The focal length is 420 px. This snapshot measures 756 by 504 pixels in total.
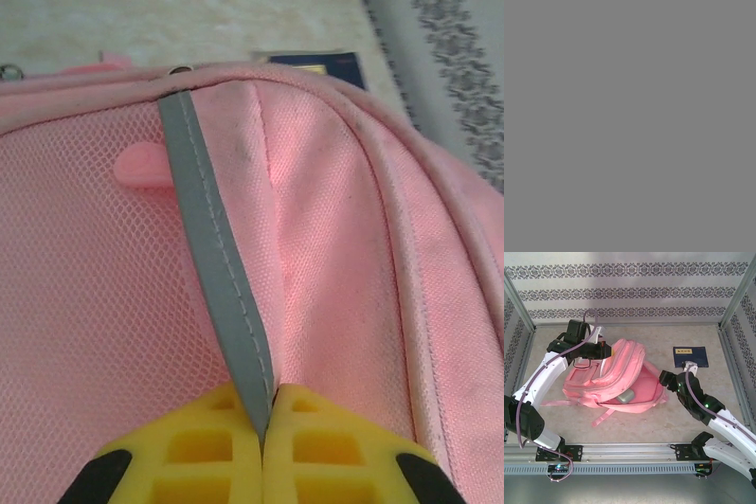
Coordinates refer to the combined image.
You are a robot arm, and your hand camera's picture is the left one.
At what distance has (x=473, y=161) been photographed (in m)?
0.681

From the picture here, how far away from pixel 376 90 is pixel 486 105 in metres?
0.182

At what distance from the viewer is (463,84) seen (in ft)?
2.146

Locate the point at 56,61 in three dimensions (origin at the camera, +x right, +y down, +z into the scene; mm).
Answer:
(-161, -158, 344)

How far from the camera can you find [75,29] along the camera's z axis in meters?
0.361

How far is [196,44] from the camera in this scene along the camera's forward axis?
435mm

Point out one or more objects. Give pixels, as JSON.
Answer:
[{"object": "backpack", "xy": [373, 264]}]

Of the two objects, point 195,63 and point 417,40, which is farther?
point 417,40

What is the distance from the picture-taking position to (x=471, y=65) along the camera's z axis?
637mm

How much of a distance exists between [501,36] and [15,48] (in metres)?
0.631

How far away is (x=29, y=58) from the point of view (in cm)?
33.2

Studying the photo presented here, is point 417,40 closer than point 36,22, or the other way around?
point 36,22

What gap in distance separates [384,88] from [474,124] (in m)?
0.165

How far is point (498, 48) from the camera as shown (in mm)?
604

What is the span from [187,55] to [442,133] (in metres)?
0.480

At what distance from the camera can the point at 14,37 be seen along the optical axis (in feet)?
1.082

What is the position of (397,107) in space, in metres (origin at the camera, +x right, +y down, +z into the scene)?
(0.227, -0.225, 0.643)
